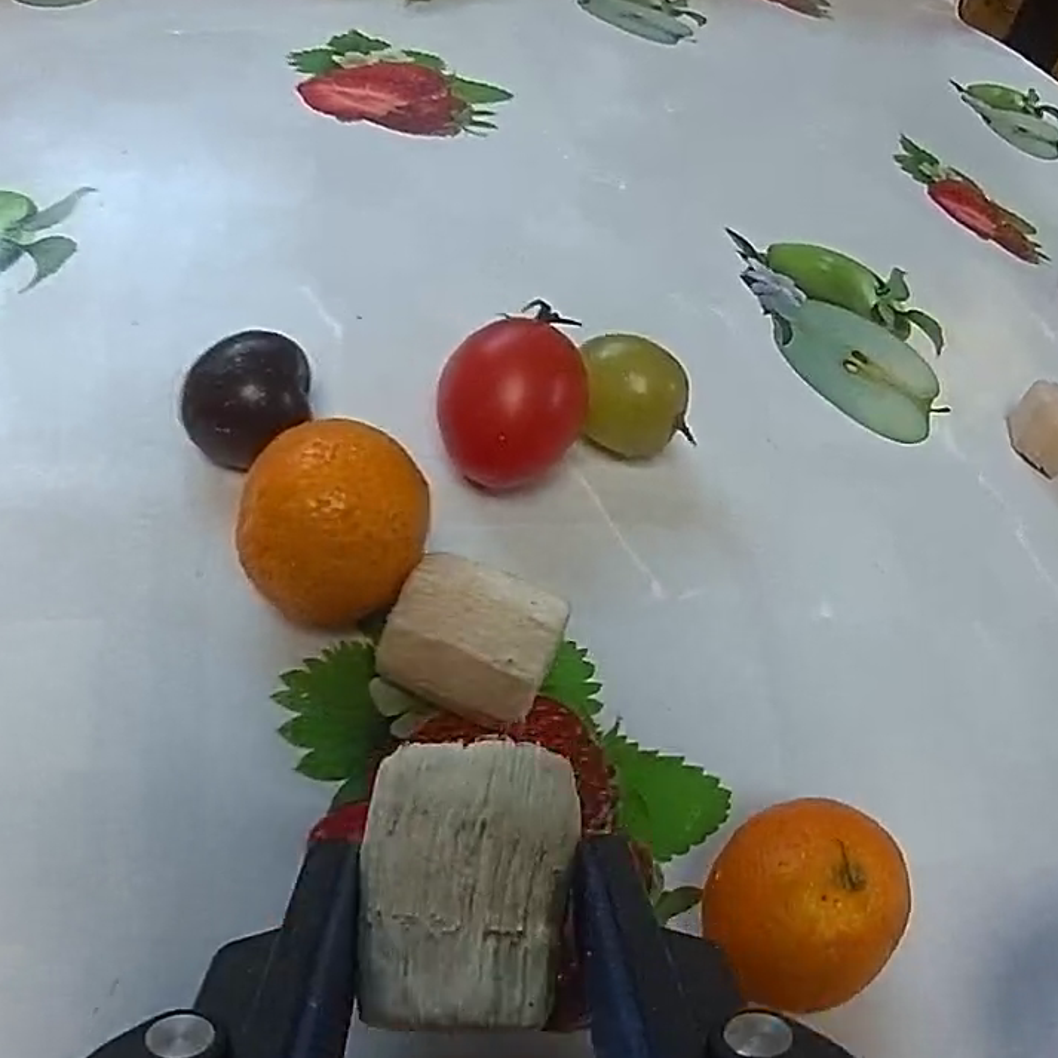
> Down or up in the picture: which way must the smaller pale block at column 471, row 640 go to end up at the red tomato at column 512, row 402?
up
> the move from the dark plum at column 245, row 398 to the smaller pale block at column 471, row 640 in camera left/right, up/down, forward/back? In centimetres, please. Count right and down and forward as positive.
(4.2, 4.5, -2.2)
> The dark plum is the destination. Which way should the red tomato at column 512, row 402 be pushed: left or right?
left
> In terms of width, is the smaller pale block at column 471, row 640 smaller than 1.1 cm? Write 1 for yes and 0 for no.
0
